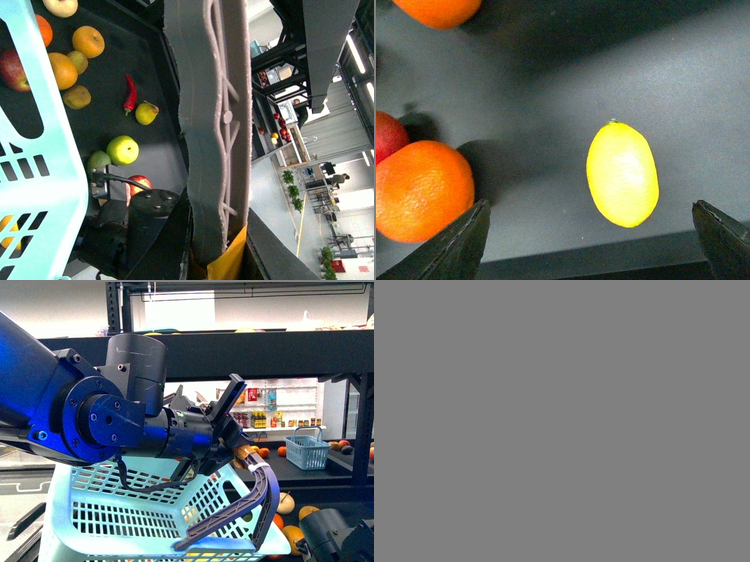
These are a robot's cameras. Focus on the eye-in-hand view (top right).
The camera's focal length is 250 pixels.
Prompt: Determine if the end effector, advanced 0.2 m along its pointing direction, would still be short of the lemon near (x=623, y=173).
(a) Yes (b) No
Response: (b)

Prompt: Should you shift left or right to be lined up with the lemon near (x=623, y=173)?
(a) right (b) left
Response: (a)

